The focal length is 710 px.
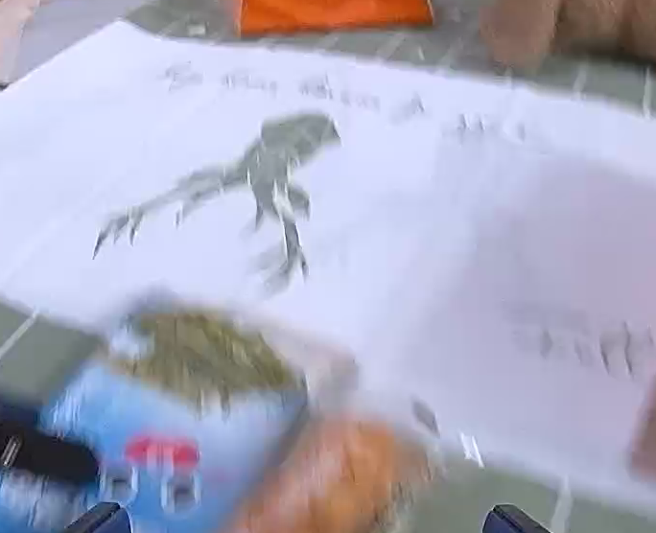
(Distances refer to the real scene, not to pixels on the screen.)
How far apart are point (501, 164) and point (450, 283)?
10.5cm

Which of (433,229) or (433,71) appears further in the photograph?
(433,71)

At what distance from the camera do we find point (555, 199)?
35.1 cm

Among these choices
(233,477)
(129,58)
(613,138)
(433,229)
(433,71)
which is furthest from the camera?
(129,58)

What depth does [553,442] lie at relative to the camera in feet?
0.779

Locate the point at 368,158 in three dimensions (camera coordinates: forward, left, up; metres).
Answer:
(0.387, -0.022, 0.059)

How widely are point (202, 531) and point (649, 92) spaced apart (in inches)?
16.33

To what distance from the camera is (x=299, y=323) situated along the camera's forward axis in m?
0.291

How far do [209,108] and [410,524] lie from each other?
1.025ft

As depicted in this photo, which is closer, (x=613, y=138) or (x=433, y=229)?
(x=433, y=229)

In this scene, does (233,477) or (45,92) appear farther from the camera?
(45,92)

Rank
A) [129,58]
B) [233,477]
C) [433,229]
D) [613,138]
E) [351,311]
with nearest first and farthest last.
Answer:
[233,477]
[351,311]
[433,229]
[613,138]
[129,58]

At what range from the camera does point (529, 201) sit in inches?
13.79

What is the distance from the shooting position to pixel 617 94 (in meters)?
0.445

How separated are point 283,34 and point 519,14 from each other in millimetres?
184

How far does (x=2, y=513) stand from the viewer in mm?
192

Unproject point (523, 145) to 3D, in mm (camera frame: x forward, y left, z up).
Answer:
(393, -110, 70)

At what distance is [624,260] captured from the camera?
12.31 inches

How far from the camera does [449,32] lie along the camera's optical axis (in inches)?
21.06

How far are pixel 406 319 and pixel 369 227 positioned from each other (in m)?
0.064

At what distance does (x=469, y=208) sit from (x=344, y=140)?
0.306ft

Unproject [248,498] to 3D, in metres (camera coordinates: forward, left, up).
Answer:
(0.203, 0.023, -0.068)

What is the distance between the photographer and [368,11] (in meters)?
0.533
